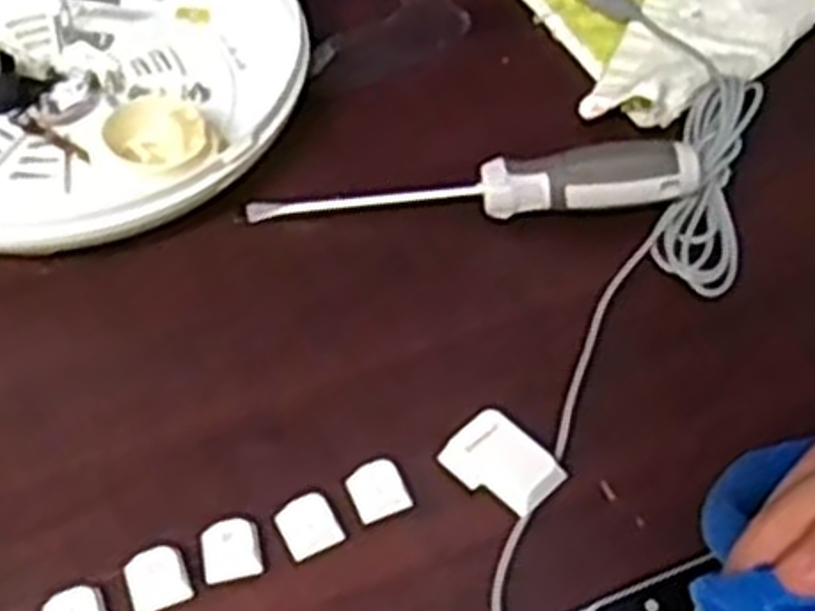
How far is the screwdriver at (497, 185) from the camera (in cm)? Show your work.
Opposite edges: (243, 213), (700, 168)
Real span across the view ≈ 18.2 cm
Apparent span = √((700 - 243)² + (213 - 168)²) = 459 px
Focal length ≈ 1230 px
Depth = focal length · real span / apparent span = 1230 · 18.2 / 459 = 48.8 cm
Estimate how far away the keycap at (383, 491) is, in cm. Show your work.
Opposite edges: (365, 463), (389, 517)
Real span across the view ≈ 1.9 cm
Apparent span = √((389 - 365)² + (517 - 463)²) = 59 px
Depth = focal length · real span / apparent span = 1230 · 1.9 / 59 = 39.6 cm
